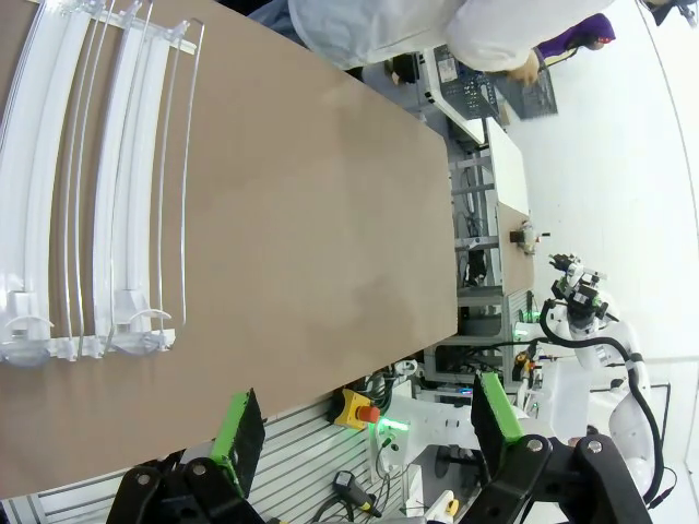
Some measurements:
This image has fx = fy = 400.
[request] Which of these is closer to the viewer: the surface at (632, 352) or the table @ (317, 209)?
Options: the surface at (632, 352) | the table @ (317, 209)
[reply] the table @ (317, 209)
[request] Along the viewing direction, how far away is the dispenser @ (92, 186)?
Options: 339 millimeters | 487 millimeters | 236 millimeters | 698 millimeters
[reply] 339 millimeters
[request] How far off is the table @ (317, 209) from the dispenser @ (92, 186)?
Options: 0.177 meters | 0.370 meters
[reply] 0.370 meters
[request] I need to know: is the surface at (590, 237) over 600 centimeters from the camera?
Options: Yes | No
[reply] No
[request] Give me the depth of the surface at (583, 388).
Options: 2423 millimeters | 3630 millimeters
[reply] 2423 millimeters
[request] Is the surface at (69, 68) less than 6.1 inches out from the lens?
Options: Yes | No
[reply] No
